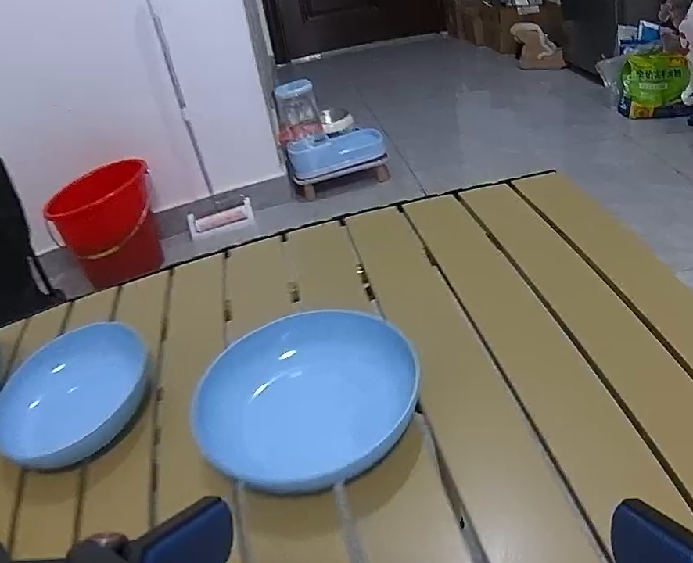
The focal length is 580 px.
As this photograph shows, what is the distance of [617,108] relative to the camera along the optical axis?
6.747 feet

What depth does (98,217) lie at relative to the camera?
1.43 metres

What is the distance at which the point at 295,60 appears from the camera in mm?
3716

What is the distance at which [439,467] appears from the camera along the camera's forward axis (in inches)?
12.33

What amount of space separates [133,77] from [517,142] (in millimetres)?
1266

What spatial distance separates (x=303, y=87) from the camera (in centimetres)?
166.0

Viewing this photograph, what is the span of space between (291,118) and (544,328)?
57.70 inches

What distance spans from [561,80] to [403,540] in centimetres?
264.9

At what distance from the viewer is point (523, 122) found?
2.08 m

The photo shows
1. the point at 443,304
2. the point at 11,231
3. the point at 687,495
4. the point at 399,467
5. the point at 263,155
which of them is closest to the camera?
the point at 687,495

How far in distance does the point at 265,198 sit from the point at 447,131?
748 millimetres

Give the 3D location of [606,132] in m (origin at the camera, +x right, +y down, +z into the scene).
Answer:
(0.916, -0.567, 1.910)

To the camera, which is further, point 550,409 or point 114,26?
point 114,26

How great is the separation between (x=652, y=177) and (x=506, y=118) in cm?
71.4

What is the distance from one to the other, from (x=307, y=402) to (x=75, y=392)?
20.8cm

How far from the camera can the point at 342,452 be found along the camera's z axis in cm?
32.9

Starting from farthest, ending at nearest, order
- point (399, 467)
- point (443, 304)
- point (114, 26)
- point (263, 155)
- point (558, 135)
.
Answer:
point (558, 135) > point (263, 155) > point (114, 26) > point (443, 304) > point (399, 467)

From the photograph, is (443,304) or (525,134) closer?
(443,304)

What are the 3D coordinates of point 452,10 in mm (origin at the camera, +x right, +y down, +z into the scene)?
(641, -1830, 3537)

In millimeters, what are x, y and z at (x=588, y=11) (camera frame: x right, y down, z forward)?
(1036, -1269, 2273)

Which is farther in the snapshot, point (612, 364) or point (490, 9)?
point (490, 9)

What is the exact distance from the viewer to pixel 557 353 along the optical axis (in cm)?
36.4

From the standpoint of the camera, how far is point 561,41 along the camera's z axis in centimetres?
280.0
